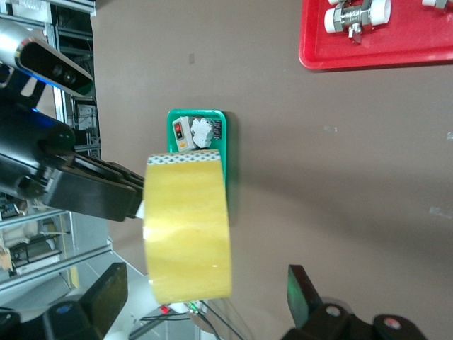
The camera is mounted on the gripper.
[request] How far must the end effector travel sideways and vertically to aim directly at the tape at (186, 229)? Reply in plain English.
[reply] 1.6 centimetres to the left and 2.0 centimetres up to line up with the tape at (186, 229).
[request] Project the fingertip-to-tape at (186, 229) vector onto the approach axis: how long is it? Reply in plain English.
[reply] Roughly 1.6 centimetres ahead of the tips.
